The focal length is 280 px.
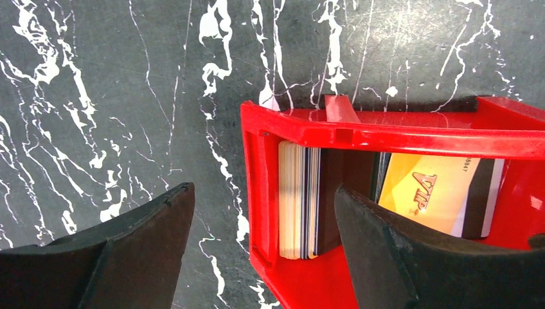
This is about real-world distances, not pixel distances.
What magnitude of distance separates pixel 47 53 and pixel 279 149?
0.193 meters

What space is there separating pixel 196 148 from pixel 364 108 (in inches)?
4.95

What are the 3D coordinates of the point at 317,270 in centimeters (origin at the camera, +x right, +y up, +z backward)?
(3.2, -7.4, -18.0)

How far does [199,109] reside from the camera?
0.663ft

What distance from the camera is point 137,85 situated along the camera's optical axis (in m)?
0.203

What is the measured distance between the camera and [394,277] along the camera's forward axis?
0.082 metres

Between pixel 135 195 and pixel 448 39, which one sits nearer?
pixel 448 39

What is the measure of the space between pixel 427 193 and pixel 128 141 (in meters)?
0.227

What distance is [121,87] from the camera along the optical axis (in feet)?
0.677

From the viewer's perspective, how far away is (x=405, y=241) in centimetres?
7.6

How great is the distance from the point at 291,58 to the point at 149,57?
0.327 feet

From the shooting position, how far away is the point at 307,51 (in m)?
0.175

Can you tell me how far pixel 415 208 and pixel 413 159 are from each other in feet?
0.123

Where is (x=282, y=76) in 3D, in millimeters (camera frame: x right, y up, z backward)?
(10, 53, -183)

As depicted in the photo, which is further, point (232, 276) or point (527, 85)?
point (232, 276)

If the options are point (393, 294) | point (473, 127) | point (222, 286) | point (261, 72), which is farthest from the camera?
point (222, 286)

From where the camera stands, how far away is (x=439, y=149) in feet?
0.356

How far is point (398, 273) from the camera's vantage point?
3.13 inches

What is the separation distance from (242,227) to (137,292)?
0.495 ft

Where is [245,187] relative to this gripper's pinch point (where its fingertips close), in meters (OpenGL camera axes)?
(-0.015, -0.006, -0.071)

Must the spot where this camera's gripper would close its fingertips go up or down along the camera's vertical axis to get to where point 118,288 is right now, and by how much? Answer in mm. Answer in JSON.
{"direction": "down", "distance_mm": 19}

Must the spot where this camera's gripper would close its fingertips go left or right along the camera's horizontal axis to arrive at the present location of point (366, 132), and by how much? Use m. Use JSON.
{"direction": "right", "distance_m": 0.042}

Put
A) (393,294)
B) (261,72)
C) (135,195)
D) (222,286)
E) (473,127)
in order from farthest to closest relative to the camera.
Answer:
(222,286)
(135,195)
(261,72)
(473,127)
(393,294)

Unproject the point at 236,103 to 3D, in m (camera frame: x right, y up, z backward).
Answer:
(-0.022, 0.038, -0.196)

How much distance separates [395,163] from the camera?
0.184 m

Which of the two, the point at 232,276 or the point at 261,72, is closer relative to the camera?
the point at 261,72

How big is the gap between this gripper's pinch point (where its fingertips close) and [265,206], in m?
0.023
